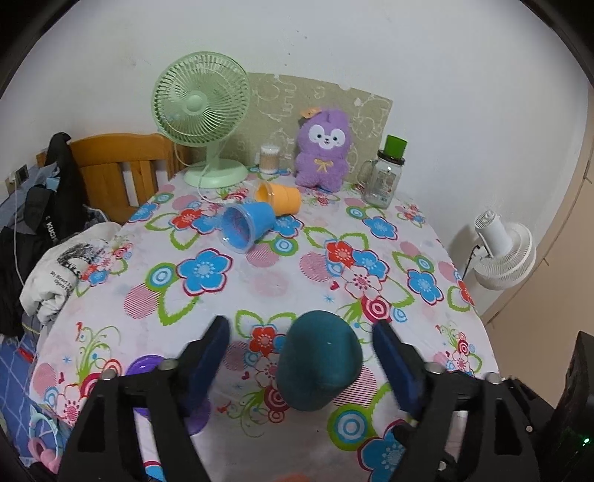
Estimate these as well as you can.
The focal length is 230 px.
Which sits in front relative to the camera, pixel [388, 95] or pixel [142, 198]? pixel [388, 95]
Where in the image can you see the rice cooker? I can't tell, because I don't see any rice cooker.
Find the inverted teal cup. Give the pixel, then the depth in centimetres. [319, 365], 13.3cm
